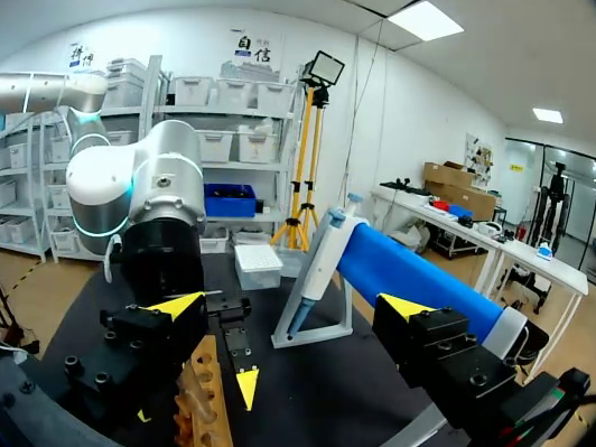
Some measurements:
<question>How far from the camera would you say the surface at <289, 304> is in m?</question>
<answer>0.38 m</answer>
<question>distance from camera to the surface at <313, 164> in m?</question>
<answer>2.03 m</answer>
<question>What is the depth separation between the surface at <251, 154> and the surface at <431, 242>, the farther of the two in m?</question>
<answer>1.31 m</answer>
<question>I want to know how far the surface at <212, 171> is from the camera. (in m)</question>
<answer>2.17 m</answer>
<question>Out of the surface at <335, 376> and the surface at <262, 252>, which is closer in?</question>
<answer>The surface at <335, 376></answer>
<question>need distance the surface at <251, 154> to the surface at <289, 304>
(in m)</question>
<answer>1.49 m</answer>
